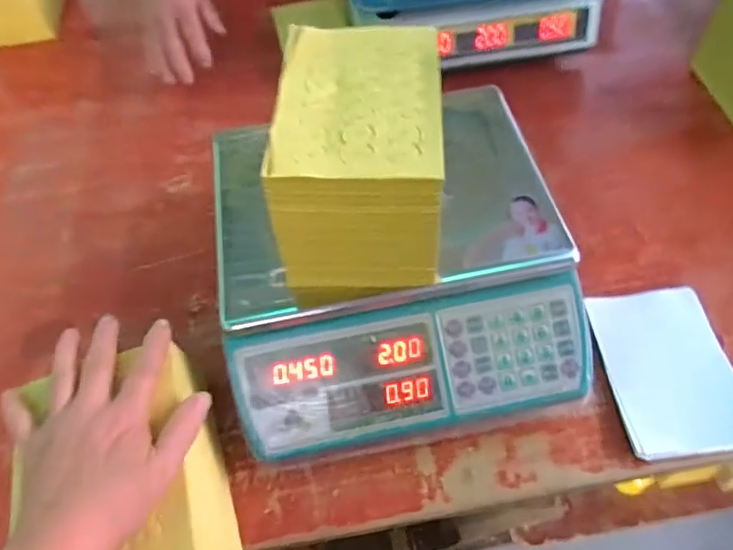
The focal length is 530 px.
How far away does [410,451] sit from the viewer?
453mm

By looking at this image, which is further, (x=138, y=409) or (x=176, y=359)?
(x=176, y=359)

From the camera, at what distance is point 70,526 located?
322mm

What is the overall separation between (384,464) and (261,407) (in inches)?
4.53

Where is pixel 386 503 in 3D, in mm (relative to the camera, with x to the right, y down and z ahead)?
(16, 187, 435)

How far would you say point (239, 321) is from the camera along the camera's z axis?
1.400 ft

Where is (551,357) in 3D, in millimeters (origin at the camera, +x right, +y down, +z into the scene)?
(155, 69, 438)

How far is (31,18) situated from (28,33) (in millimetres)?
21

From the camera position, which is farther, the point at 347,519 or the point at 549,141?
the point at 549,141

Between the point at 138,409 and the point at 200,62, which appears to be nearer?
the point at 138,409

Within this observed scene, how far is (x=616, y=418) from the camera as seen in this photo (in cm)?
45.3

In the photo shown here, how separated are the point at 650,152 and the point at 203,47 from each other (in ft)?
1.89

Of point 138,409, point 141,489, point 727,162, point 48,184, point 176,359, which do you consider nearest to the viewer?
point 141,489

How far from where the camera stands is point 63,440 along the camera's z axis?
35.8cm

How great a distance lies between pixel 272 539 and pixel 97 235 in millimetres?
382

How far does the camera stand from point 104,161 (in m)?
0.68

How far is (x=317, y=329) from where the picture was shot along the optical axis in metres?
0.44

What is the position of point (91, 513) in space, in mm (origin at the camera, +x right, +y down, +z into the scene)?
(-166, 144, 329)

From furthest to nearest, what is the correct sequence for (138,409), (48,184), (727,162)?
(48,184)
(727,162)
(138,409)

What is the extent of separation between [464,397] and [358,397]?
87 mm

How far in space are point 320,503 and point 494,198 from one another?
0.977ft

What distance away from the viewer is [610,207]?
1.900 feet

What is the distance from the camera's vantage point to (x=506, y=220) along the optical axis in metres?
0.45
